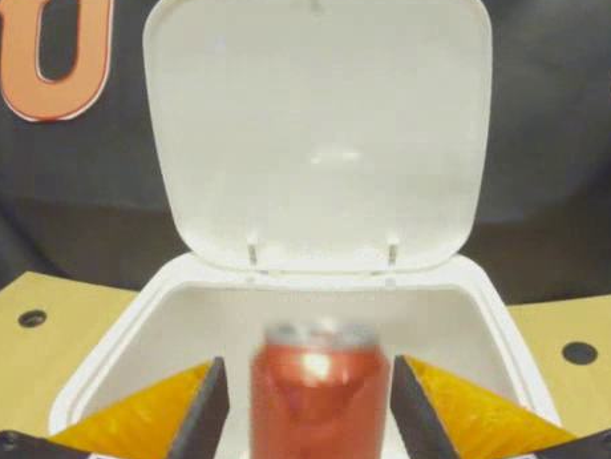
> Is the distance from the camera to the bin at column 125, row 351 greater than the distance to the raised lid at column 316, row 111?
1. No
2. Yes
1
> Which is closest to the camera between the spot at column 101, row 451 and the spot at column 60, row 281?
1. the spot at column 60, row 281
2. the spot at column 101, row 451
2
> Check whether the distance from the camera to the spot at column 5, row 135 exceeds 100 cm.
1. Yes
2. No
2
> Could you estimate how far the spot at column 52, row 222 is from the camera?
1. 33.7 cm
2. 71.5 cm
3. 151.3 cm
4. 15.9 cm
2
